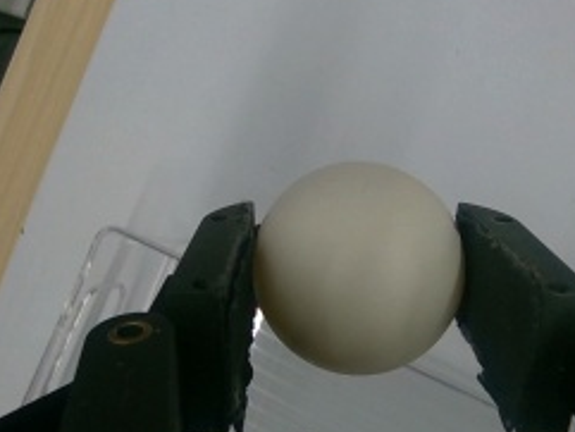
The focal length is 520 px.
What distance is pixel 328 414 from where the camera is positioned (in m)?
0.293

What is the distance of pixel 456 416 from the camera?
0.271 metres

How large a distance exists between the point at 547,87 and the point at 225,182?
198mm

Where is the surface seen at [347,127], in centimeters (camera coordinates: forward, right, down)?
(31.2, 3.7, -5.4)

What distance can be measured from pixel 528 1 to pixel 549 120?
0.071 metres

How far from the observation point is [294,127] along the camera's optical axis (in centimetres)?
32.4

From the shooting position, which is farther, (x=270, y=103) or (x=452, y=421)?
(x=270, y=103)

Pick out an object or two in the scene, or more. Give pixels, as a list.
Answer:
- cream-white ball (359, 268)

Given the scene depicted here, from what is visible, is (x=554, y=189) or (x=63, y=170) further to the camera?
(x=63, y=170)

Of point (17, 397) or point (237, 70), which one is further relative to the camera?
point (17, 397)

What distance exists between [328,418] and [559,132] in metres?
0.203

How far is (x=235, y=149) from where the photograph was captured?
0.336 metres

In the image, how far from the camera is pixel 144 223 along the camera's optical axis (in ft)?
1.153

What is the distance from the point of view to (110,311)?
1.144 ft

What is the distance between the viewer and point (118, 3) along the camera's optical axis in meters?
0.382

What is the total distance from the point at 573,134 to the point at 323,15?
0.166 meters

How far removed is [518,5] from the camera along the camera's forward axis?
28.6 cm

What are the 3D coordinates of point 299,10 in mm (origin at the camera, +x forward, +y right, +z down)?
(333, 8, -133)
